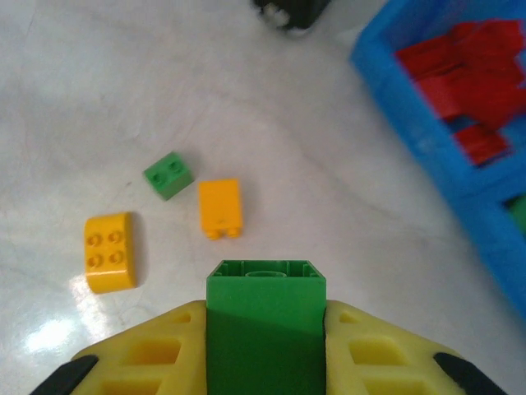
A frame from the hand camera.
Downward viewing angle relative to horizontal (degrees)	75°
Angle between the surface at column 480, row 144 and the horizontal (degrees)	2°
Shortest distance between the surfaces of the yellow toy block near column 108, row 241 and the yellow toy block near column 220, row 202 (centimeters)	6.0 cm
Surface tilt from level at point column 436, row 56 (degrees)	0°
